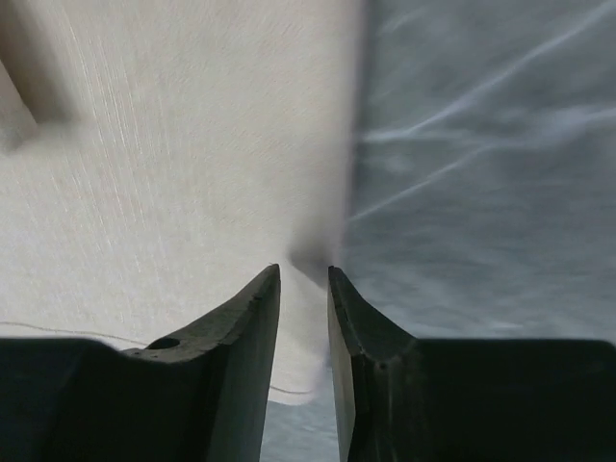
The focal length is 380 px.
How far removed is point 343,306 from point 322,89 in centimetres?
7.2

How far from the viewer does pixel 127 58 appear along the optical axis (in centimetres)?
12.6

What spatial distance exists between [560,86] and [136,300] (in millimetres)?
211

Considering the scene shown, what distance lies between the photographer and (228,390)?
2.78 inches

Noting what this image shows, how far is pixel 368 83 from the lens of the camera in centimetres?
12.4

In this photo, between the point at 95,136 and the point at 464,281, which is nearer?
the point at 95,136

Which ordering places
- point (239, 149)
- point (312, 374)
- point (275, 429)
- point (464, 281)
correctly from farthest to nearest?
point (275, 429), point (312, 374), point (464, 281), point (239, 149)

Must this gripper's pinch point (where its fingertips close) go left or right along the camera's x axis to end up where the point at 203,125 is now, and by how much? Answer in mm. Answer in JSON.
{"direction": "left", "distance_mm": 35}

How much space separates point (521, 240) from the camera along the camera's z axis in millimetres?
155

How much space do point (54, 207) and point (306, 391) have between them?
0.565 feet

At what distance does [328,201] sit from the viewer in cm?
15.3

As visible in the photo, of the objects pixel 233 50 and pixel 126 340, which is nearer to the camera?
pixel 233 50

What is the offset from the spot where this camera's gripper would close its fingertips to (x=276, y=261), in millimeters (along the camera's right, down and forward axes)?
(-12, -4, 25)

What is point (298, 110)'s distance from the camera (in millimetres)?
131

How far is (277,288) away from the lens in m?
0.148

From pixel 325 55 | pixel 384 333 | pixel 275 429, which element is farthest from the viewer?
pixel 275 429

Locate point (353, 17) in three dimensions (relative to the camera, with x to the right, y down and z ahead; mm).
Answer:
(11, -63, 113)

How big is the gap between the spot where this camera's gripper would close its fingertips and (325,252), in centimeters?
2.3

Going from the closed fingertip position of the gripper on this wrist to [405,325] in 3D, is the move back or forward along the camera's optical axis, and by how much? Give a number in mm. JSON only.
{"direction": "forward", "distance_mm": 44}

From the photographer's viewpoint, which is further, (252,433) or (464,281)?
(464,281)

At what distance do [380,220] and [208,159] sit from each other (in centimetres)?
7.3

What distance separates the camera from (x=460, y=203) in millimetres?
147

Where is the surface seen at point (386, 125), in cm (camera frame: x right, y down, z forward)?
(2.5, -3.6, 13.2)

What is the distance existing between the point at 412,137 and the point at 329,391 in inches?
6.80

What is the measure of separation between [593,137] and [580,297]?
81 millimetres

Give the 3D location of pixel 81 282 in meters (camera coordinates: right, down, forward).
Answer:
(-0.124, 0.028, 0.199)

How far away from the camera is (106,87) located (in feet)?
0.435
